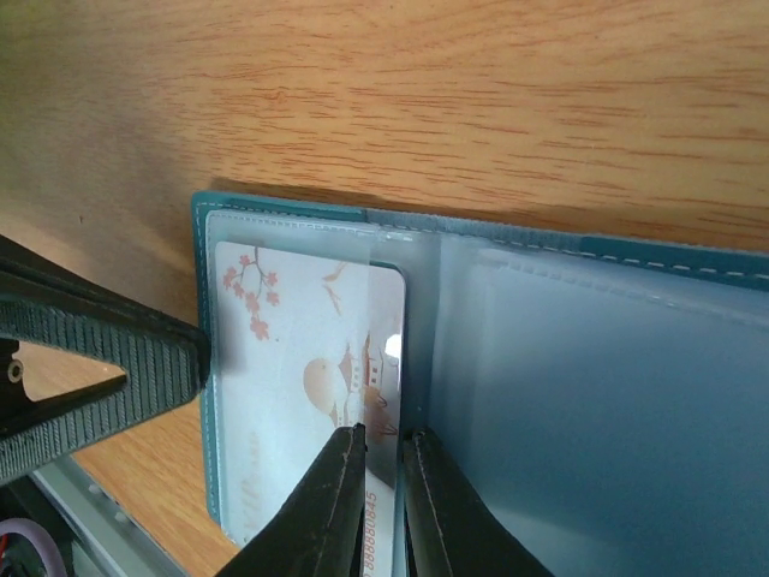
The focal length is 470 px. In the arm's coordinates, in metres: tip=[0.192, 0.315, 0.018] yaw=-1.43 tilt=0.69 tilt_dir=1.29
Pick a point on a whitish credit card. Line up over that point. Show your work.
Whitish credit card: at (288, 361)
Where the gripper would land: (384, 452)
Offset right in the picture: about -0.025 m
Offset up in the picture: about 0.015 m
Picture right, in the arm's axes = (cos(yaw), sin(yaw)) = (cos(-1.43), sin(-1.43)) = (0.140, -0.990)
Picture up, in the arm's axes = (-sin(yaw), cos(yaw)) = (0.990, 0.140)
Move = offset right * picture right + offset up * picture up = -0.025 * (0.140, -0.990) + 0.015 * (0.990, 0.140) = (0.011, 0.027) m
Target = tip + move = (0.192, 0.315) + (0.011, 0.027) = (0.203, 0.342) m
Distance to move = sqrt(0.011^2 + 0.027^2) = 0.029 m
Already lined up (within 0.02 m)? 0.029 >= 0.02, so no
